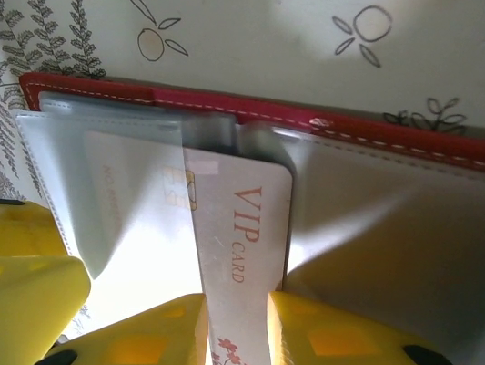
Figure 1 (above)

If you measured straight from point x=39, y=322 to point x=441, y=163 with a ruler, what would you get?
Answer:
0.115 metres.
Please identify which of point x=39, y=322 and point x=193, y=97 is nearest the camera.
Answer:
Point x=193, y=97.
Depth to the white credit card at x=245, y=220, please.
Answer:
0.087 metres.
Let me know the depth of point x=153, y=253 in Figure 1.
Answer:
0.109 metres.
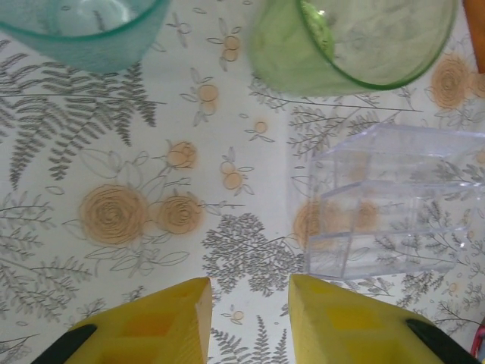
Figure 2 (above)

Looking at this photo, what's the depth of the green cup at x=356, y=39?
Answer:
0.222 metres.
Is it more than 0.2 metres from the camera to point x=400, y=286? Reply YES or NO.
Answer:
YES.
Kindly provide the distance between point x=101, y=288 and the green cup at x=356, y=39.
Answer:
0.253 metres.
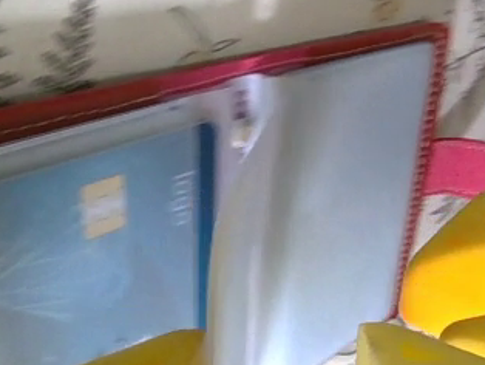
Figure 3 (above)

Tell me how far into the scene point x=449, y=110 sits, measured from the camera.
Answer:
0.201 metres.
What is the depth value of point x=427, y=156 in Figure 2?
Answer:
0.257 metres.
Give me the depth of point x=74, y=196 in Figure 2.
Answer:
0.178 metres.
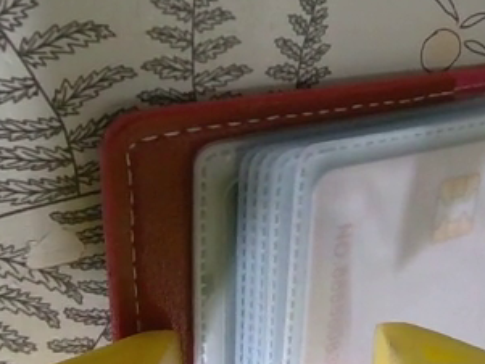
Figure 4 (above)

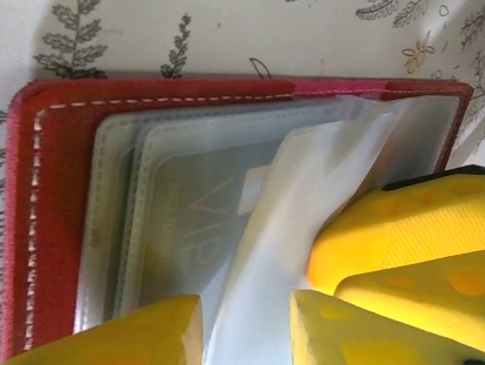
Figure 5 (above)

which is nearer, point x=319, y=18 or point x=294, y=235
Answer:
Point x=319, y=18.
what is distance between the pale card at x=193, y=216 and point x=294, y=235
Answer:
0.040 metres.
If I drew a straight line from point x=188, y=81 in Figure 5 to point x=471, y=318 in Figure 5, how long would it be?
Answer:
0.069 metres.
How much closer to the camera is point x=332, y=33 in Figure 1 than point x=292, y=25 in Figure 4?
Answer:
0.027 metres.
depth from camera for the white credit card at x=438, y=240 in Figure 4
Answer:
0.100 metres.
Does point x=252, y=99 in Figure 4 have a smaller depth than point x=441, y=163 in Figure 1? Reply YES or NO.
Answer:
NO.
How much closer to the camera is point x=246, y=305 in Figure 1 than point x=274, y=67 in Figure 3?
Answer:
0.028 metres.
